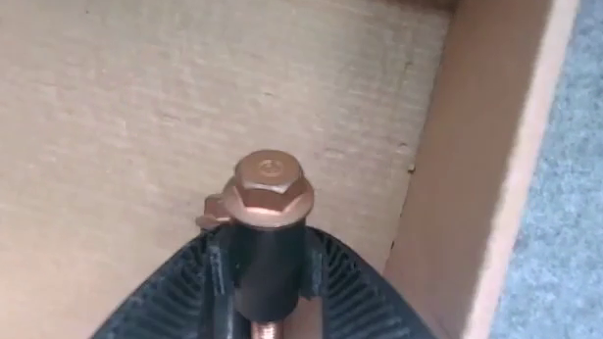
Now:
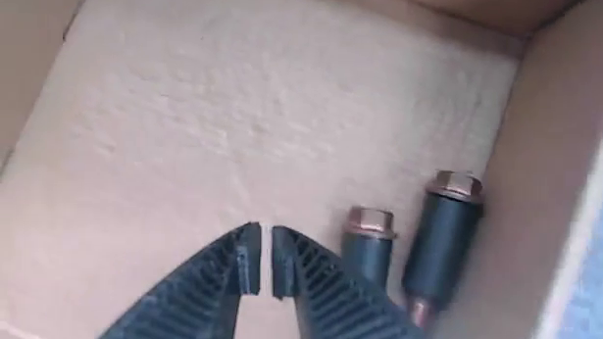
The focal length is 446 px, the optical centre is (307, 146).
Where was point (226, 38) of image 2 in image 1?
[115, 12]
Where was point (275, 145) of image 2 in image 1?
[182, 131]
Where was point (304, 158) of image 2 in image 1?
[216, 143]
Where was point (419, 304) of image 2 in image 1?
hidden
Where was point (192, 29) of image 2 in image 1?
[75, 5]
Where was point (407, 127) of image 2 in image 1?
[330, 98]
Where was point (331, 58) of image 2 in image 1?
[238, 25]
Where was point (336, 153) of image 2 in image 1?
[252, 134]
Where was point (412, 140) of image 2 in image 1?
[336, 113]
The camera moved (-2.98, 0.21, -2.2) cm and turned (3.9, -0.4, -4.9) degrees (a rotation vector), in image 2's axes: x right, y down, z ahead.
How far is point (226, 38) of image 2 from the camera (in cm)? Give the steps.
In image 1: (115, 12)
Lens distortion: small
Corrected for the turn = (115, 12) rotated by (-3.9, 0.4, 4.9) degrees = (133, 29)
Parallax in x = 133 − 226 = -93 px
Pixels from centre = 133 − 307 = -174 px
Depth = (focal length × move right − pixels from centre × move ahead) / parallax = (446 × (-2.98) − (-174) × (-2.2)) / (-93) = (-1329.08 − 382.8) / (-93) = -1711.88 / (-93) = 18.4 cm
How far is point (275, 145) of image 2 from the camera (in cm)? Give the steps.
In image 1: (182, 131)
Lens distortion: small
Corrected for the turn = (182, 131) rotated by (-3.9, 0.4, 4.9) degrees = (186, 151)
Parallax in x = 186 − 275 = -89 px
Pixels from centre = 186 − 307 = -121 px
Depth = (focal length × move right − pixels from centre × move ahead) / parallax = (446 × (-2.98) − (-121) × (-2.2)) / (-89) = (-1329.08 − 266.2) / (-89) = -1595.28 / (-89) = 17.9 cm
